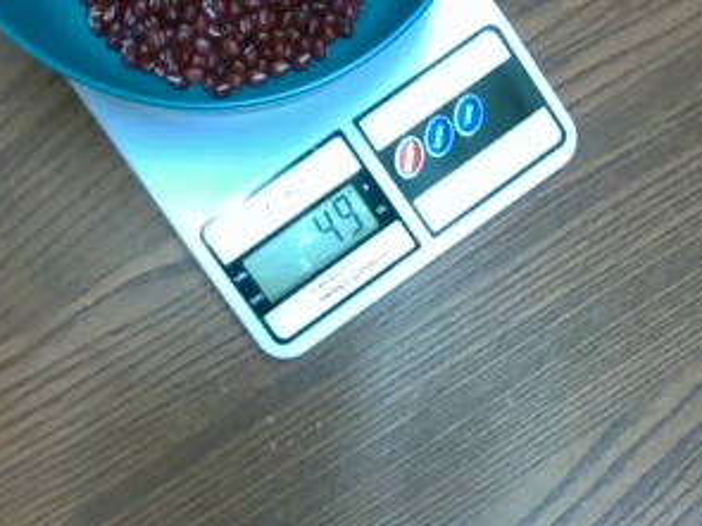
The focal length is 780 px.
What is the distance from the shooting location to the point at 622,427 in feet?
1.052

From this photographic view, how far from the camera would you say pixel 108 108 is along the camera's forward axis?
0.973ft

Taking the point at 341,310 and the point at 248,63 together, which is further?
the point at 341,310

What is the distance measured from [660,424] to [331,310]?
0.145m

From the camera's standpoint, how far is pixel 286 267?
300 millimetres

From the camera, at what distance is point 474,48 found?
0.307m

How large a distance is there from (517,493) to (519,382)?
4.6 centimetres

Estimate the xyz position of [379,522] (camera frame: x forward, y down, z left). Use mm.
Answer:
(311, 106, -11)

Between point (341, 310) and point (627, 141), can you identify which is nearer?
point (341, 310)

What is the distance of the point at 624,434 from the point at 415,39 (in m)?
0.181

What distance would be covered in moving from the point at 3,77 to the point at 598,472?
0.967ft

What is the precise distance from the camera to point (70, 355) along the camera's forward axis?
1.014 feet

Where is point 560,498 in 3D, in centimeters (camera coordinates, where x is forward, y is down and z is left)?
(31.7, 9.7, -8.6)

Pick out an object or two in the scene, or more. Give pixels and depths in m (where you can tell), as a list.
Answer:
- bowl [34,10]
- scale [343,224]: 0.303 m

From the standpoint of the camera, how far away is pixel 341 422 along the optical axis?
0.314 m

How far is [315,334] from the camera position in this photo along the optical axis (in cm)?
30.1

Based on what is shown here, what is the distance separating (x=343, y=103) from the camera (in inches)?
11.88
